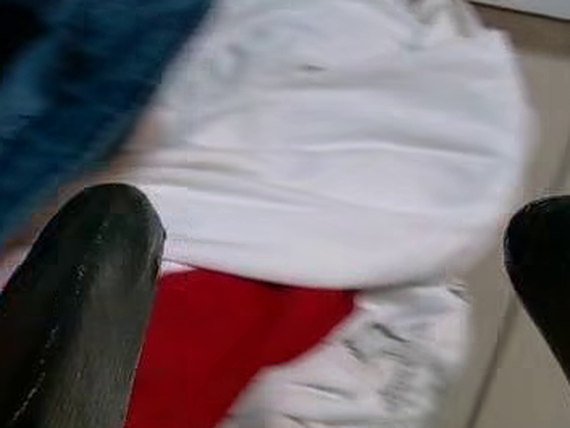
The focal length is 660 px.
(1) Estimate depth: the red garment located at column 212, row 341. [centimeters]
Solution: 21.7cm
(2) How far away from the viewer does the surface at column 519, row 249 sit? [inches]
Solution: 3.8in
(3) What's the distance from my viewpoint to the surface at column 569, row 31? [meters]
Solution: 0.415m
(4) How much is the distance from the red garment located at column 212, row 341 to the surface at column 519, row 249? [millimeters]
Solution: 138mm
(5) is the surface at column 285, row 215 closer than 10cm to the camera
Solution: nope
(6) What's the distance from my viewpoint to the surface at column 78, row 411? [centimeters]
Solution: 6.8cm
